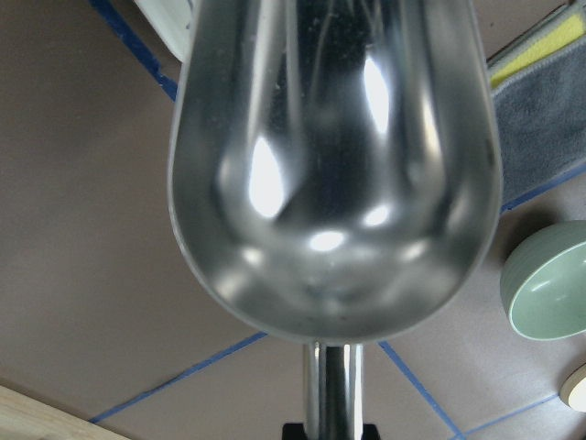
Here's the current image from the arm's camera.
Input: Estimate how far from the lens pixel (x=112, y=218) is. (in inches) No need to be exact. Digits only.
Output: 13
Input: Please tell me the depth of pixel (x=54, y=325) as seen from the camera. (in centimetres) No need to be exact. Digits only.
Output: 40
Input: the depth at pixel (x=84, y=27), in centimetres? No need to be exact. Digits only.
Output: 26
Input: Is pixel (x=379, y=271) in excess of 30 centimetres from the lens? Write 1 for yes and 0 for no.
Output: 0
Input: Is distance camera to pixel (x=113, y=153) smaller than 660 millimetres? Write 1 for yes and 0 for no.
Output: 1
